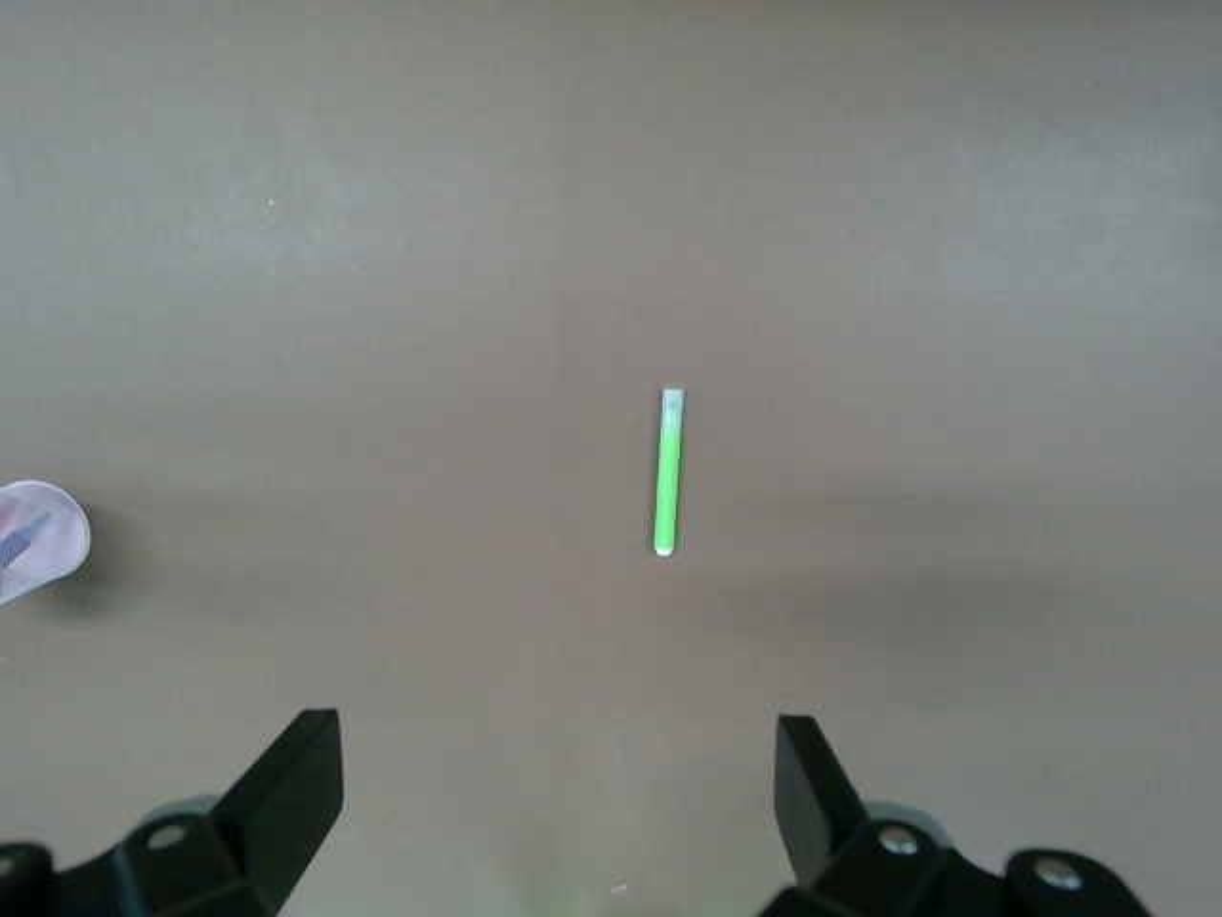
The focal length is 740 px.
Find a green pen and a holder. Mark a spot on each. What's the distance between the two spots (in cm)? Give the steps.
Green pen: pixel (667, 474), depth ≈ 58.3 cm
Holder: pixel (33, 543), depth ≈ 53.6 cm
Difference across the image ≈ 47.0 cm
Depth difference = 58.3 − 53.6 = 4.7 cm
Total distance = √(difference across the image² + depth difference²) = √(47.0² + 4.7²) = 47.2 cm
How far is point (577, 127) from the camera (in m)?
0.538
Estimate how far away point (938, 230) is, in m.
0.554
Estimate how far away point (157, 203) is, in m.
0.546
